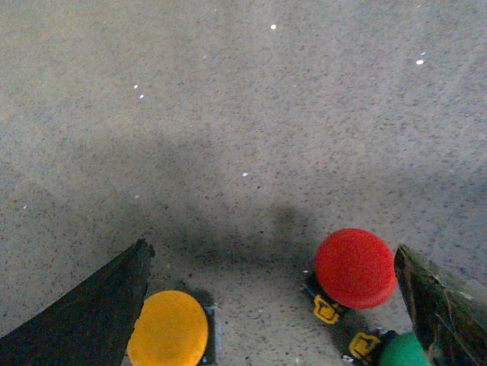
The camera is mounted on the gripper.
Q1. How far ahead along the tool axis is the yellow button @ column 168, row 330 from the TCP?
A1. 8 mm

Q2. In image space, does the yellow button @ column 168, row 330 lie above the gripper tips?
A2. no

